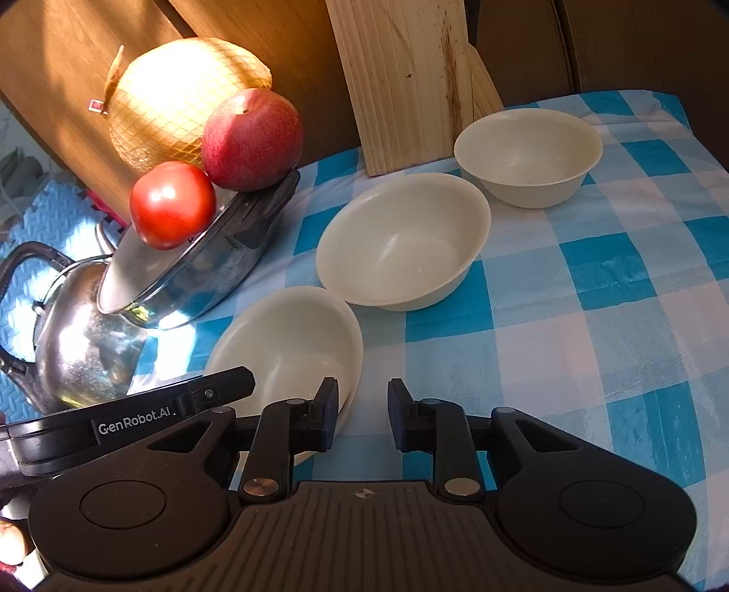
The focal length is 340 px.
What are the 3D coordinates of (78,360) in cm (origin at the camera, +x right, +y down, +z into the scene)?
(-36.4, 6.6, 31.7)

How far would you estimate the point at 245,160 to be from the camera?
0.717ft

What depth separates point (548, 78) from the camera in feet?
0.900

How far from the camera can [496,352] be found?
7.20 inches

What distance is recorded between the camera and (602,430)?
0.132m

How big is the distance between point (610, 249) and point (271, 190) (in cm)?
25.9

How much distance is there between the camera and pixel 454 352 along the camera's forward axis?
195mm

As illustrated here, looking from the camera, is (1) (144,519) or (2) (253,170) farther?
(2) (253,170)

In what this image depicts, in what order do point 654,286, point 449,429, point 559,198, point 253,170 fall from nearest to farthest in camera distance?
point 449,429 < point 654,286 < point 559,198 < point 253,170

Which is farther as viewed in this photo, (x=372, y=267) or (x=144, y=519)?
(x=372, y=267)

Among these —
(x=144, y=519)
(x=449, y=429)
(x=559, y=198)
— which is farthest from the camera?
(x=559, y=198)

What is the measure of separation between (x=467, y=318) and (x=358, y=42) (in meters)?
0.237

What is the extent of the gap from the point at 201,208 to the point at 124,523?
230mm

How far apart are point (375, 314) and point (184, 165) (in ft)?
0.595

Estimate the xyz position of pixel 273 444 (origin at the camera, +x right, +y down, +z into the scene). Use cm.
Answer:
(-2.1, 3.1, 7.3)

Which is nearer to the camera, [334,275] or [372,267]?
[334,275]

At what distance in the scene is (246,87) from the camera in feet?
0.813

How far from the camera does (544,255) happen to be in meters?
0.202

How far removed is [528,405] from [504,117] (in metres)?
0.231

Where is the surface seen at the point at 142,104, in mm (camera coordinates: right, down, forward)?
(-183, -169, 199)

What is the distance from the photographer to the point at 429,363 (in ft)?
0.648

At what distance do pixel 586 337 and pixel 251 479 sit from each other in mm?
181

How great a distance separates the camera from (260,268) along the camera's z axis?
1.076ft
